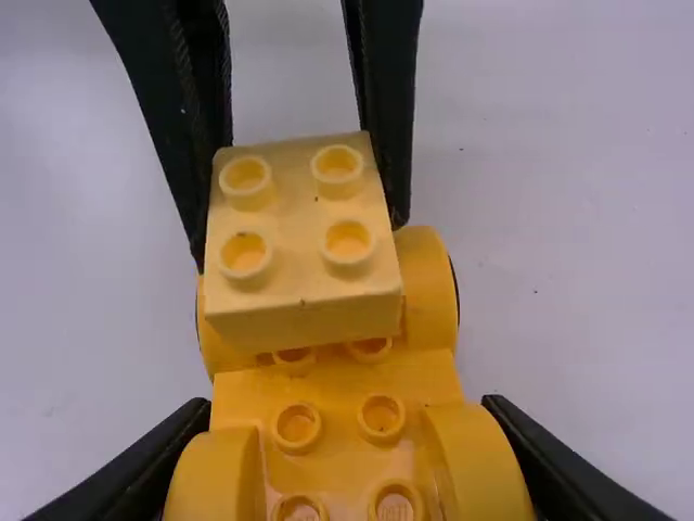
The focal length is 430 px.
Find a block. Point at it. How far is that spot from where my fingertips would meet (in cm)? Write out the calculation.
Where the fingertips would meet: at (351, 421), depth ~ 9.5 cm
Block: at (298, 232), depth ~ 7.6 cm
Ahead = object depth - fingertip depth = 7.6 - 9.5 = -1.9 cm
Right of the fingertips ~ -0.9 cm
Down from the fingertips ~ -4.1 cm
Straight-line distance = sqrt(ahead**2 + right**2 + down**2) = sqrt((-1.9)**2 + (-0.9)**2 + (-4.1)**2) = 4.6 cm
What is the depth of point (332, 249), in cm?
7.4
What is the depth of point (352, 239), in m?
0.07
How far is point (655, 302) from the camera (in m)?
0.12
